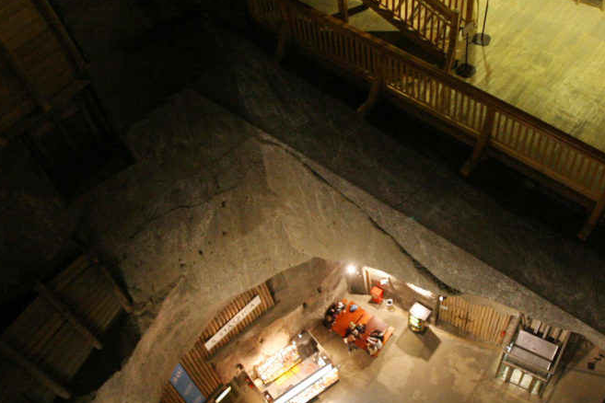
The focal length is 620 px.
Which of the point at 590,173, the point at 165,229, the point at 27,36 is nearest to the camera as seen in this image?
the point at 590,173

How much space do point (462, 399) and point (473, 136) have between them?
9.22 meters

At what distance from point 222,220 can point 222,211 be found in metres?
0.21

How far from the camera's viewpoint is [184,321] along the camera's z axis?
14.0m

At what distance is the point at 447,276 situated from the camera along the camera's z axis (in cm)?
1015

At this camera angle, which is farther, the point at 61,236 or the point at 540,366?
the point at 540,366

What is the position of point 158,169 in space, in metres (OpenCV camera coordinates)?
(-2.64, -0.55, 12.33)

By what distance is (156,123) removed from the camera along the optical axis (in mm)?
12182

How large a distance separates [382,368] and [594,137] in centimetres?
981

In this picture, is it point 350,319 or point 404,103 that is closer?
point 404,103

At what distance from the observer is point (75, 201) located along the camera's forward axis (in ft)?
38.2

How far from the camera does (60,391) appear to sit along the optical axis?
36.2 feet

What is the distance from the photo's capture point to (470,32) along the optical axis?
1124 cm

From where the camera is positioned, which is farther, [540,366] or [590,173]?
[540,366]

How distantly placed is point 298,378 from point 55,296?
24.7ft

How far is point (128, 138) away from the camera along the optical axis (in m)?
12.1

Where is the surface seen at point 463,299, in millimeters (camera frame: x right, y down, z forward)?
(4392, 2668, 16037)

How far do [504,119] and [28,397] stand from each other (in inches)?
351

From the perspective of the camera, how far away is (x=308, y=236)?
1359 cm

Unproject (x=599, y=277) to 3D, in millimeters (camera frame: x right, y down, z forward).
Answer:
(4303, 1098, 8331)

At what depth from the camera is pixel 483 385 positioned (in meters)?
16.2

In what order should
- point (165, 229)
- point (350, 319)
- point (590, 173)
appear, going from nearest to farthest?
point (590, 173) < point (165, 229) < point (350, 319)

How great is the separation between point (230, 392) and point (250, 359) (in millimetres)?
1027
